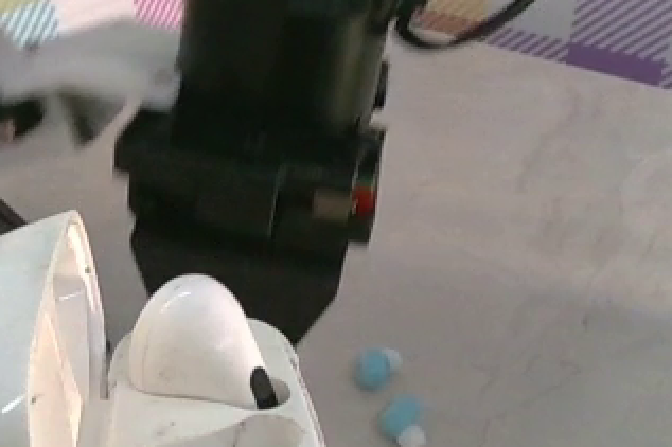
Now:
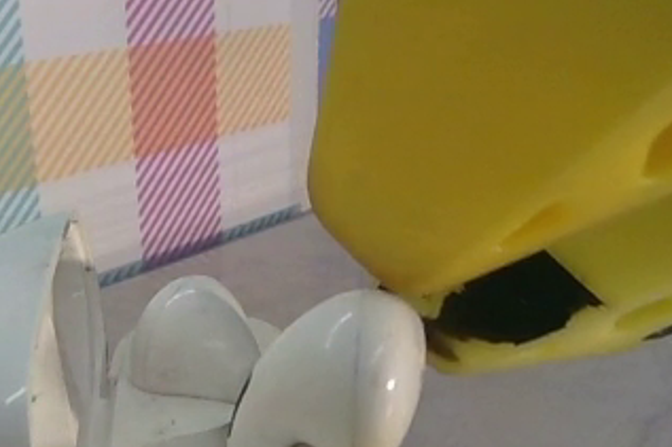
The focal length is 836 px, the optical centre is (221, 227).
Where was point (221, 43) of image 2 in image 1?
out of view
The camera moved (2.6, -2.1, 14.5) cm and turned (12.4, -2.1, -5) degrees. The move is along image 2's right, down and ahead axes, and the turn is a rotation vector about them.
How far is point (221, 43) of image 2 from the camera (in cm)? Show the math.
In image 1: out of view, so can't triangulate
Depth by eye ≈ 69.3 cm
